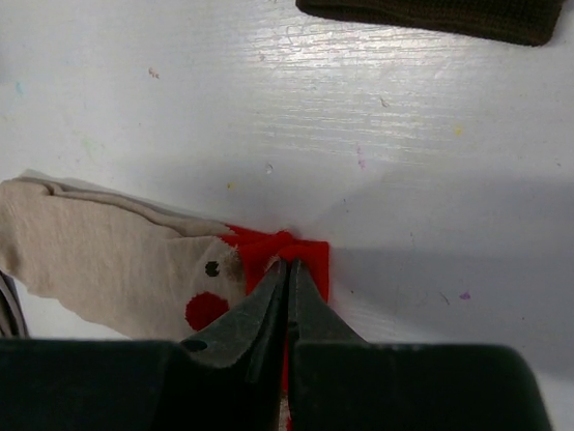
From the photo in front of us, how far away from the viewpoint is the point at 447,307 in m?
0.134

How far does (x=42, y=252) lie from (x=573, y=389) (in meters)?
0.264

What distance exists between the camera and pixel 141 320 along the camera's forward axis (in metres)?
0.207

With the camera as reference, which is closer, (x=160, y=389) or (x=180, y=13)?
(x=160, y=389)

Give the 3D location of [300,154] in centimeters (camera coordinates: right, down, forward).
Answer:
(0.5, -2.2, 14.5)

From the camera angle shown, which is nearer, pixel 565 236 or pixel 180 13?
pixel 565 236

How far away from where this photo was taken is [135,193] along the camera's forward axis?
200mm

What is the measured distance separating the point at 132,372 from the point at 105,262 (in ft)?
0.643

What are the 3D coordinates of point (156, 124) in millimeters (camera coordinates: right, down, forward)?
(-56, -39, 178)

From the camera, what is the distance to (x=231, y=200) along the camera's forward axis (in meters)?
0.169

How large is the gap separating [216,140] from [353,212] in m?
0.063

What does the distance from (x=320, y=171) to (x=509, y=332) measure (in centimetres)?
8.1

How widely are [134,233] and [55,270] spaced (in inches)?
3.32

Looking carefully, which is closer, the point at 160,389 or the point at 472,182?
the point at 160,389

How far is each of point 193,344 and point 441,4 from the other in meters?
0.099

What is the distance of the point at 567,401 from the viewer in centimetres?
12.3

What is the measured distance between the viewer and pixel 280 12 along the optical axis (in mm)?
133

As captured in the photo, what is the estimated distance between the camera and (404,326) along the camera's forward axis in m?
0.145

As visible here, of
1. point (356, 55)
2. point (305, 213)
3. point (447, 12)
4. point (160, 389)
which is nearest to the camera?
point (160, 389)

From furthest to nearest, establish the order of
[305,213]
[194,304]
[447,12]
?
[194,304] > [305,213] > [447,12]

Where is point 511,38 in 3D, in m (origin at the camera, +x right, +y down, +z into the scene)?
(0.056, -0.044, 0.098)

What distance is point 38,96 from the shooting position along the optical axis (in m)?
0.216

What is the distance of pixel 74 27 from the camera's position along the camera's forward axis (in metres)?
0.186
